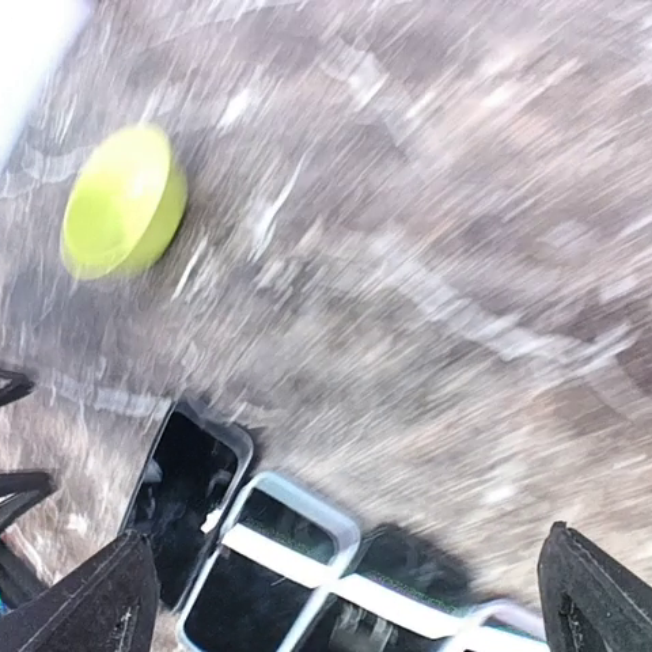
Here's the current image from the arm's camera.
I wonder which is closer to the gripper fingertips, the lime green bowl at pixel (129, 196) or the phone at pixel (288, 544). Reply in plain English.

Of the lime green bowl and the phone at pixel (288, 544), the manipulator's fingertips sit nearer to the phone.

